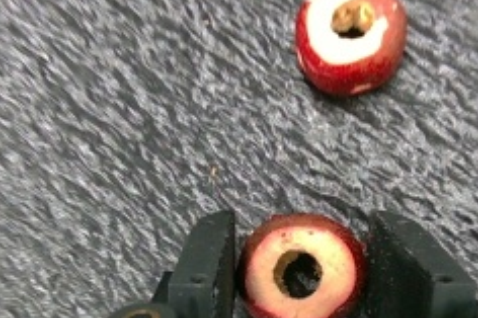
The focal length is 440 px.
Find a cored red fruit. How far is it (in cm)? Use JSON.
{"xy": [302, 268], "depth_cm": 9.7}
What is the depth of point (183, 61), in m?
0.134
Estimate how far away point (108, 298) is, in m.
0.128
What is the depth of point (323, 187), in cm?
12.4
